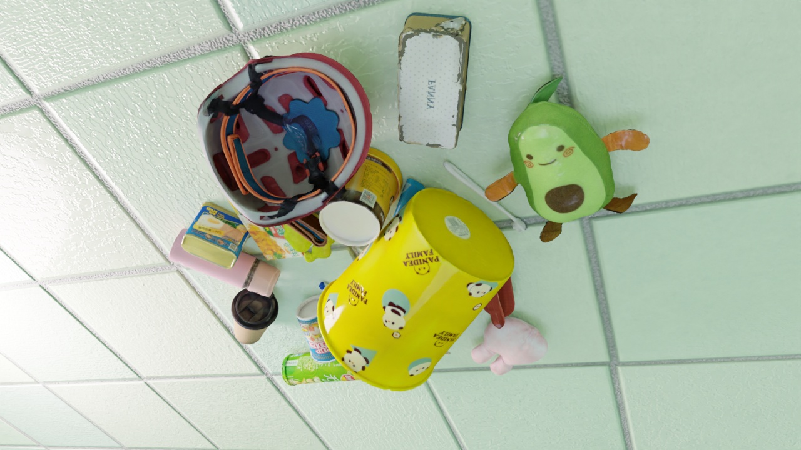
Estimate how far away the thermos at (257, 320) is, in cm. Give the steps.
Opposite edges: (245, 289), (245, 344)
True size across the view ≈ 11.4 cm
Size in pixels = 344 − 289 = 55 px
Focal length ≈ 570 px
Depth = focal length × true size ÷ size in pixels = 570 × 11.4 ÷ 55 = 118.1 cm
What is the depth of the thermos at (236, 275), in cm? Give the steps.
Opposite edges: (173, 242), (276, 283)
True size across the view ≈ 21.2 cm
Size in pixels = √((276 − 173)² + (283 − 242)²) = 111 px
Depth = focal length × true size ÷ size in pixels = 570 × 21.2 ÷ 111 = 108.9 cm
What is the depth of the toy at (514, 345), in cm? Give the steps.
Opposite edges: (486, 326), (541, 358)
True size across the view ≈ 12.2 cm
Size in pixels = √((541 − 486)² + (358 − 326)²) = 64 px
Depth = focal length × true size ÷ size in pixels = 570 × 12.2 ÷ 64 = 108.7 cm
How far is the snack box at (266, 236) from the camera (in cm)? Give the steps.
Opposite edges: (239, 214), (301, 255)
True size across the view ≈ 13.2 cm
Size in pixels = √((301 − 239)² + (255 − 214)²) = 74 px
Depth = focal length × true size ÷ size in pixels = 570 × 13.2 ÷ 74 = 101.7 cm
